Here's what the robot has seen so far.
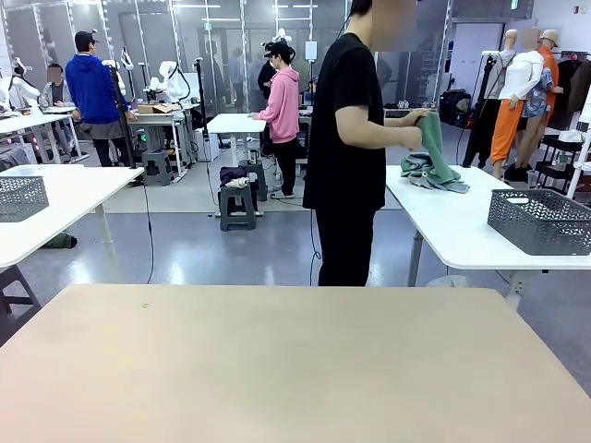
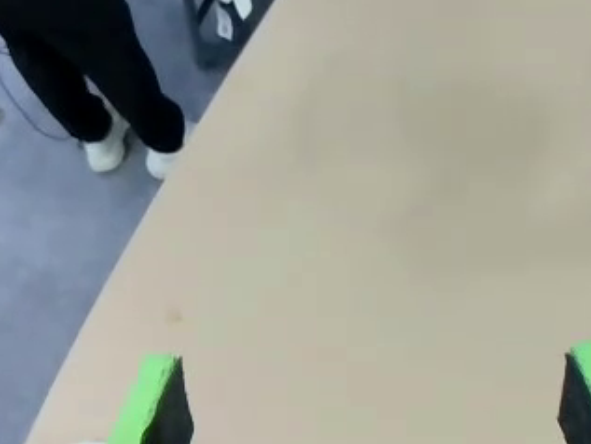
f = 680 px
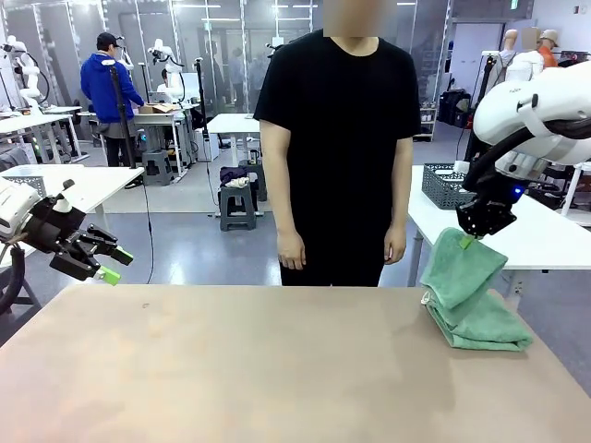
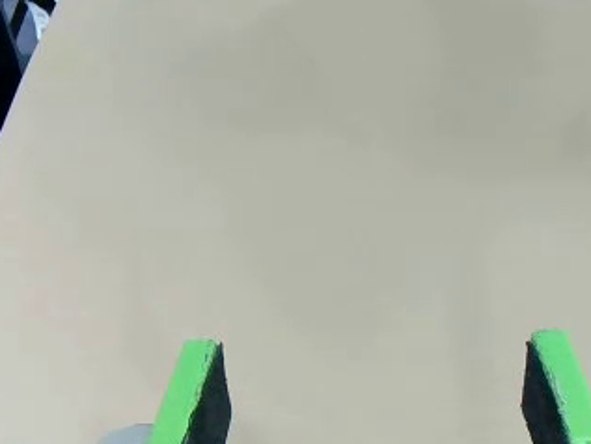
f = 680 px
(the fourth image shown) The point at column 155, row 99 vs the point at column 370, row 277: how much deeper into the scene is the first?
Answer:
Subtracting the depth of the point at column 370, row 277 from that of the point at column 155, row 99 gives 7.4 cm.
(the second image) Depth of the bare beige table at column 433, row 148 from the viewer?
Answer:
The range from the camera to the bare beige table at column 433, row 148 is 82.2 cm.
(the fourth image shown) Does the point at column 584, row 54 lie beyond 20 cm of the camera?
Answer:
yes
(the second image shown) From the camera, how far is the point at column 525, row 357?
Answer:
The point at column 525, row 357 has a depth from the camera of 68.4 cm.
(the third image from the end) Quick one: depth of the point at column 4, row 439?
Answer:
The camera's distance to the point at column 4, row 439 comes out to 167.0 cm.
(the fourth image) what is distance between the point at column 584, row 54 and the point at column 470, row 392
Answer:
The Euclidean distance from the point at column 584, row 54 to the point at column 470, row 392 measures 25.9 cm.
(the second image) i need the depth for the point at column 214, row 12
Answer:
From the lens, the point at column 214, row 12 is about 200.9 cm away.
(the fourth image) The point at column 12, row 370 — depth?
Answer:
From where the picture was taken, the point at column 12, row 370 is about 38.4 cm away.
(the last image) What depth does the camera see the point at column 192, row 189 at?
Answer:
The estimated depth of the point at column 192, row 189 from the camera is 42.7 cm.
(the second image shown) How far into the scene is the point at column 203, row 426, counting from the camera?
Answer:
Measured from the camera, the point at column 203, row 426 is 70.7 cm away.
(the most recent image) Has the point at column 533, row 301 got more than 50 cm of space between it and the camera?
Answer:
no
